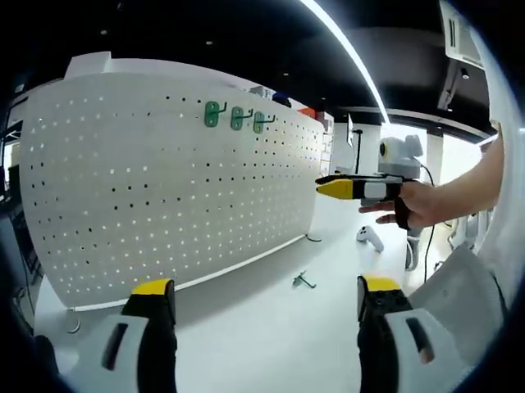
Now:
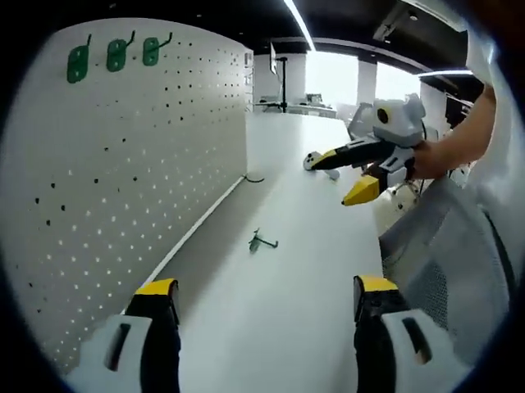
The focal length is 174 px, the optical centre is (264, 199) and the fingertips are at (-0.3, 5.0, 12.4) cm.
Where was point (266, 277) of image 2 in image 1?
[297, 306]
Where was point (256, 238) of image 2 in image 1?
[300, 277]
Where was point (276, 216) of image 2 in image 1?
[322, 267]
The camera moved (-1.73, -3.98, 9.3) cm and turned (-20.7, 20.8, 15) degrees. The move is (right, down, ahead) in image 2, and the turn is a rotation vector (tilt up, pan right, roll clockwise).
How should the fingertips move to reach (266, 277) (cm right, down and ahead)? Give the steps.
Same point in image 1: (297, 306)
Lens distortion: too large to triangulate
Depth by eye ~ 23.9 cm
Right of the camera ~ 0.2 cm
Down from the camera ~ 11.6 cm
Offset = (right, down, depth) - fingertips = (0.2, 11.6, 23.9) - (-0.3, 5.0, 12.4) = (0.5, 6.6, 11.5) cm
Between the fingers? no
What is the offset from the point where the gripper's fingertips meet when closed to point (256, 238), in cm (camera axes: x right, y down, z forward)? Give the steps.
Same point in image 1: (300, 277)
Lens distortion: too large to triangulate
Depth by eye ~ 29.1 cm
Right of the camera = (x - centre x) * depth / focal length = (256 - 264) * 29.1 / 174 = -1.3 cm
Down from the camera = (y - centre y) * depth / focal length = (238 - 199) * 29.1 / 174 = 6.5 cm
Offset = (right, down, depth) - fingertips = (-1.3, 6.5, 29.1) - (-0.3, 5.0, 12.4) = (-1.0, 1.5, 16.7) cm
Between the fingers? no
